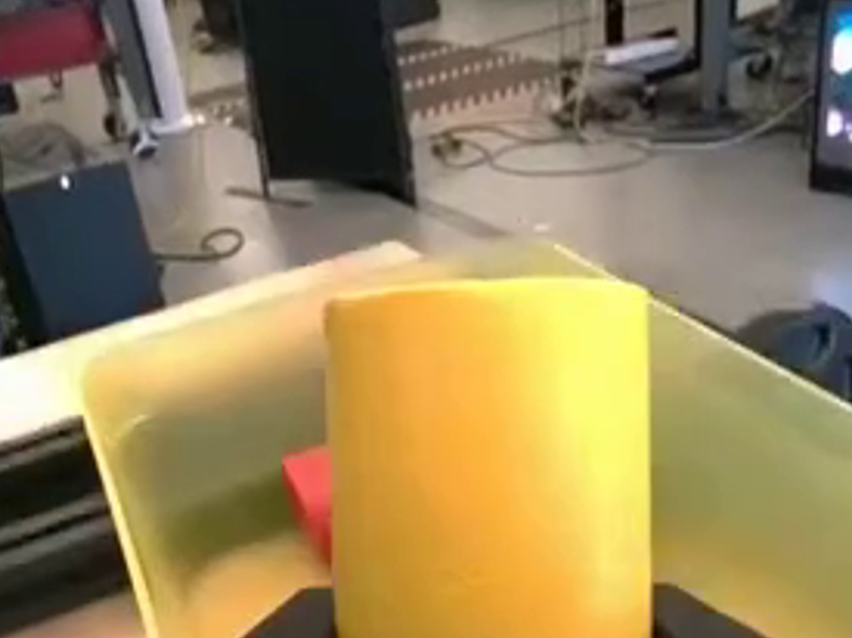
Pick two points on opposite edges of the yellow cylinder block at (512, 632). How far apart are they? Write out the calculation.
Actual span ~ 2.9 cm
Edge pixels: (338, 635), (648, 631)
Span in pixels = sqrt((648 - 338)**2 + (635 - 631)**2) = 310 px
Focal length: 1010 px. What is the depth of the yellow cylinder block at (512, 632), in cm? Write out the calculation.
Distance = focal length * actual span / span in pixels = 1010 * 2.9 / 310 = 9.4 cm
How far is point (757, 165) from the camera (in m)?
3.022
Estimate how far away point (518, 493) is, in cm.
8.6
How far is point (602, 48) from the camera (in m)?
3.740
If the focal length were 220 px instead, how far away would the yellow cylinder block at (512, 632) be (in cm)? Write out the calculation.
Distance = focal length * actual span / span in pixels = 220 * 2.9 / 310 = 2.1 cm
